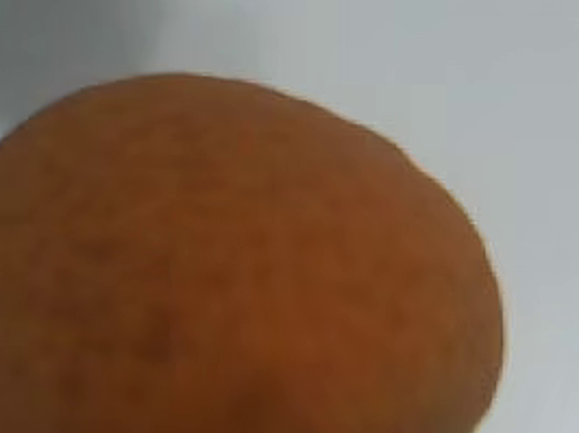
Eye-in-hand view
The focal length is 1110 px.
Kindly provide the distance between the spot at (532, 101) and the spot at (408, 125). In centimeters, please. About 2.8 cm apart.
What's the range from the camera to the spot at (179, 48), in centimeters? About 27.1 cm.
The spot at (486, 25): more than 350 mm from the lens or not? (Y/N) N
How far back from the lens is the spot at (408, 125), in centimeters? It's 27.1 cm away.
